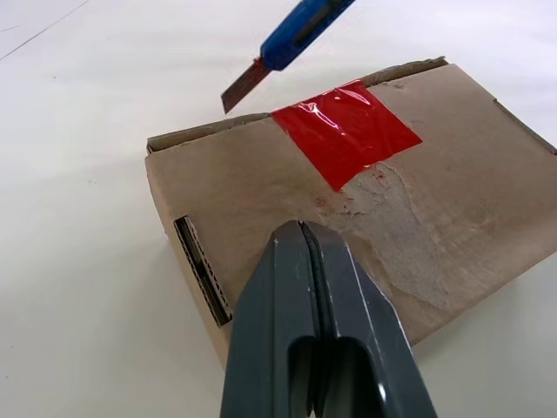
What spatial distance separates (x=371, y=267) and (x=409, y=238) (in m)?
0.017

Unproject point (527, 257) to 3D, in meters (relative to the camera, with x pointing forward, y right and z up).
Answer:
(0.110, 0.081, -0.015)

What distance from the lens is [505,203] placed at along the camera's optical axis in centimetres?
12.1

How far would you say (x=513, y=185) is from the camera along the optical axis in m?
0.125

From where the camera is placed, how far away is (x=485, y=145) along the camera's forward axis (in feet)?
0.441

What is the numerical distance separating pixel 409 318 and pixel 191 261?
2.53 inches

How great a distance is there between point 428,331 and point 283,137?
7.9 centimetres

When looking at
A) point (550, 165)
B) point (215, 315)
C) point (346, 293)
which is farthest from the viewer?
point (550, 165)

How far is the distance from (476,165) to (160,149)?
0.116 m

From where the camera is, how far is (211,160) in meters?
0.116

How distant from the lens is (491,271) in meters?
0.106

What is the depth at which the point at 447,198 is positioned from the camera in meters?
0.120

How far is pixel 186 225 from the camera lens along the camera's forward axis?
10.2 cm

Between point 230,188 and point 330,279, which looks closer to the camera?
point 330,279

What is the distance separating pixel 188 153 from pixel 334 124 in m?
0.056

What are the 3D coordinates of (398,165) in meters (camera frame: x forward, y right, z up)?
(0.125, 0.044, 0.016)

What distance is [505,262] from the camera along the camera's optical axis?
0.108 m

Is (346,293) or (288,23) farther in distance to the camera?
(288,23)

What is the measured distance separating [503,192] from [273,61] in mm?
103

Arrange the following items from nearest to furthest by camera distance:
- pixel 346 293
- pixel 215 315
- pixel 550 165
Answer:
pixel 346 293
pixel 215 315
pixel 550 165

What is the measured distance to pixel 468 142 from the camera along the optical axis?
13.5 centimetres

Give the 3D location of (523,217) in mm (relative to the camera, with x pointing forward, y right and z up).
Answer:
(118, 86, -2)

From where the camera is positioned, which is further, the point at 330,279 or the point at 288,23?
the point at 288,23
